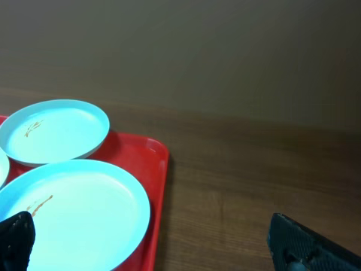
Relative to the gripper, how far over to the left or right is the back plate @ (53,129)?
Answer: Roughly 18.2 centimetres to the left for the back plate @ (53,129).
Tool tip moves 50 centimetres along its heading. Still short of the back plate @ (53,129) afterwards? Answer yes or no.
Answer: no
